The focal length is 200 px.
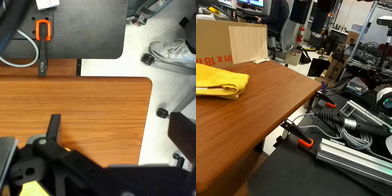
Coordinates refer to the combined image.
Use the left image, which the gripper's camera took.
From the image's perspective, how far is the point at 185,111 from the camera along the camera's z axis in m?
1.401

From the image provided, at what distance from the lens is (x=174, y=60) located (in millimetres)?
1194

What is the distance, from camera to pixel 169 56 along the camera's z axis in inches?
46.45

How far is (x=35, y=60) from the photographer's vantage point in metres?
0.402

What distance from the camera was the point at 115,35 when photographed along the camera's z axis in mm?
418

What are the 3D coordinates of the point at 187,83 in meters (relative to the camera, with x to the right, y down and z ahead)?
(0.584, -0.092, 1.356)

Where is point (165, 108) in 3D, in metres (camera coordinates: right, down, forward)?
(0.455, 0.071, 1.388)

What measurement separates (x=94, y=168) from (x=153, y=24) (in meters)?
1.243

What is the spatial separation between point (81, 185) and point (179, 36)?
132.5 cm

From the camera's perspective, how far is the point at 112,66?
1.223 metres

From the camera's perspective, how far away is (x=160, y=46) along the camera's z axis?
119.1 centimetres

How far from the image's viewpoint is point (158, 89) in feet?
4.373

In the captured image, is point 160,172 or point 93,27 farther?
point 93,27

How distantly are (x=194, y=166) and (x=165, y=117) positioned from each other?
1392 mm

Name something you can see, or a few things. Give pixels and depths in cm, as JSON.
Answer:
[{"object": "table", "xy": [97, 103], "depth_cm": 43.0}]

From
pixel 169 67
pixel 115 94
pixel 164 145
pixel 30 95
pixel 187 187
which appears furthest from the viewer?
pixel 164 145

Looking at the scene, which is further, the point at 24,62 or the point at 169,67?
the point at 169,67

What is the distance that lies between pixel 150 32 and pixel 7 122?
3.420 ft
